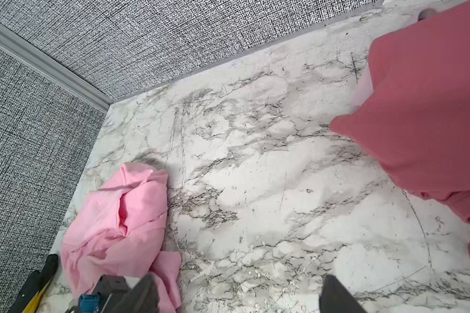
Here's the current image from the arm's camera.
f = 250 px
Distance the end effector must still advance to come level with the light pink cloth at (113, 239) in inches? Roughly is fine. Tell me briefly. -> Looks like 11 in.
What's the lateral misalignment of the light pink cloth at (113, 239) relative to the jaws in inches? Roughly is fine. Tell me briefly. -> It's 9 in left.
